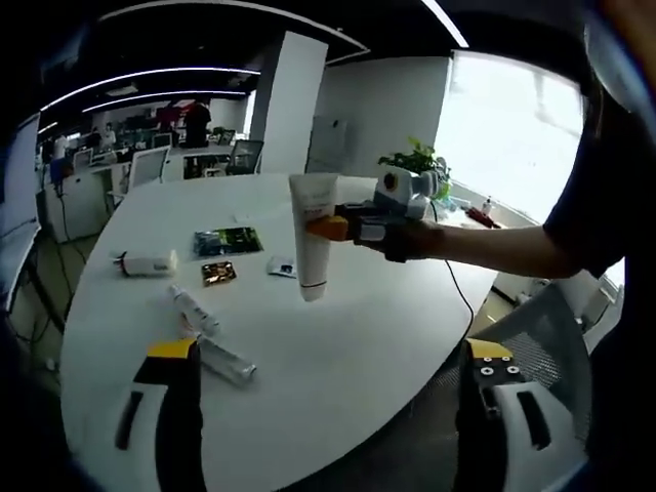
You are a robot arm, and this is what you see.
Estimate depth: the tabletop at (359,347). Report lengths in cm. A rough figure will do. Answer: 28 cm
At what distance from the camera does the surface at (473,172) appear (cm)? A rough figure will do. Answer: 195 cm
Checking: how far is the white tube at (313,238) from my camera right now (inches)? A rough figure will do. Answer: 11 in
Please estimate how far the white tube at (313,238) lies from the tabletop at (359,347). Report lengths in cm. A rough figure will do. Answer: 17 cm
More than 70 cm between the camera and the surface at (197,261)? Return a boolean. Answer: False
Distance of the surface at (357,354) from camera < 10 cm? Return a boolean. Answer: False
